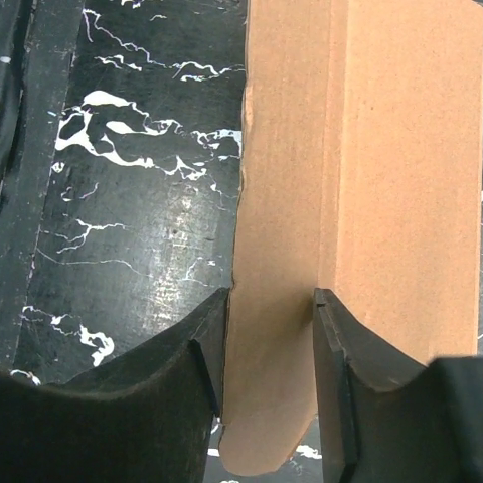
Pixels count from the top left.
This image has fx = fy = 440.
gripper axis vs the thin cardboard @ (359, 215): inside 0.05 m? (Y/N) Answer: Y
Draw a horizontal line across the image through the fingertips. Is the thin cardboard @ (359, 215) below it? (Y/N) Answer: N.
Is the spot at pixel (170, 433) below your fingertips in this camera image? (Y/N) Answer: Y.
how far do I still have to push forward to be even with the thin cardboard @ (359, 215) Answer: Ignoring sideways offset, the thin cardboard @ (359, 215) is ahead of the fingertips along the gripper's axis by 1.8 in.
